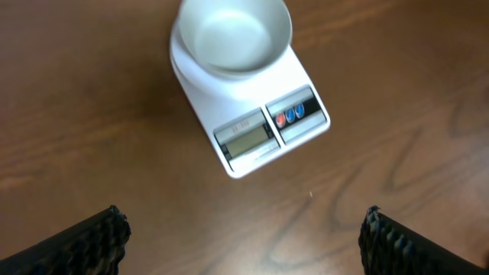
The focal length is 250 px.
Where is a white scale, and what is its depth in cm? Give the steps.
Position in the image: (262, 114)
Edge pixels: (193, 108), (295, 55)
Apparent size = sqrt((295 - 193)**2 + (108 - 55)**2) = 115 px
Actual size ~ 15.0 cm
Depth = focal length * actual size / apparent size = 250 * 15.0 / 115 = 32.6 cm
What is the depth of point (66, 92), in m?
0.304
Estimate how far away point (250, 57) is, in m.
0.301
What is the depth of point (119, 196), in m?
0.287
